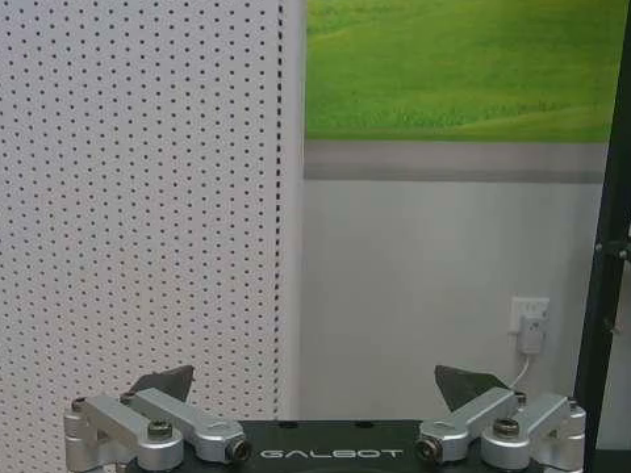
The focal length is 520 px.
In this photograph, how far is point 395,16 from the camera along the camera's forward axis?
1074 mm

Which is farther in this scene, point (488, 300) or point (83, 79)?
point (488, 300)

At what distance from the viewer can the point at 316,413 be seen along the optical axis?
1.219m

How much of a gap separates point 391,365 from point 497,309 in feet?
0.894

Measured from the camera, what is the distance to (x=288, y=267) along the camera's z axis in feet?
2.076

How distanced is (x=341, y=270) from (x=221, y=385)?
556 millimetres

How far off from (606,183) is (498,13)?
15.69 inches

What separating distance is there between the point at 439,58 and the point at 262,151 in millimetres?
638

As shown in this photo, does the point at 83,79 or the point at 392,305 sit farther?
the point at 392,305

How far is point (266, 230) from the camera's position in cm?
61.8

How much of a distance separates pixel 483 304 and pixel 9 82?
3.281 ft

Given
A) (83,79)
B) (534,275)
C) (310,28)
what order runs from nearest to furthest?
(83,79) < (310,28) < (534,275)

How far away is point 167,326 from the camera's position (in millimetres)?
634

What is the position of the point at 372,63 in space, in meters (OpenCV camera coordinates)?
(0.117, -0.355, 1.089)

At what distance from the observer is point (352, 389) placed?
3.991 ft

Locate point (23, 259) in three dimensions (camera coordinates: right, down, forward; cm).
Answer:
(-36.0, 2.8, 61.6)

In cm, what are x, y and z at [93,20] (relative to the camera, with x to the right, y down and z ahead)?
(-24.7, -24.1, 57.1)

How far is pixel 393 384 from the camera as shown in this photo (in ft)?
3.983

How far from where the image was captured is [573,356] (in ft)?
3.951

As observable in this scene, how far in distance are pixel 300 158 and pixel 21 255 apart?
0.362m

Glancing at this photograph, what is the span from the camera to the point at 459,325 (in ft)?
3.904

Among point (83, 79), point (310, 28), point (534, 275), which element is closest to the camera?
point (83, 79)
